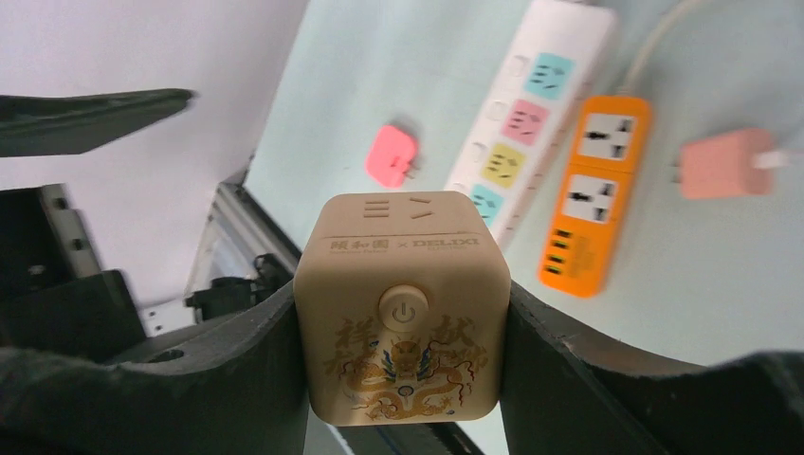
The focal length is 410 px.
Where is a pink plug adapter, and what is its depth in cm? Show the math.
Pixel: (721, 172)
Edge pixels: (725, 133), (729, 196)
Size in the image = sqrt((729 - 725)**2 + (196 - 133)**2) = 63 px
True size ~ 4.1 cm
Distance from the camera = focal length * true size / size in the image = 410 * 4.1 / 63 = 26.7 cm
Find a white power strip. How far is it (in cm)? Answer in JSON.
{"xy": [559, 46], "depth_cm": 33.8}
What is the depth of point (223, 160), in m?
0.738
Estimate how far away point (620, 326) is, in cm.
33.2
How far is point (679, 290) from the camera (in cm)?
30.7
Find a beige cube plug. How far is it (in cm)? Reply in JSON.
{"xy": [403, 279], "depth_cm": 10.1}
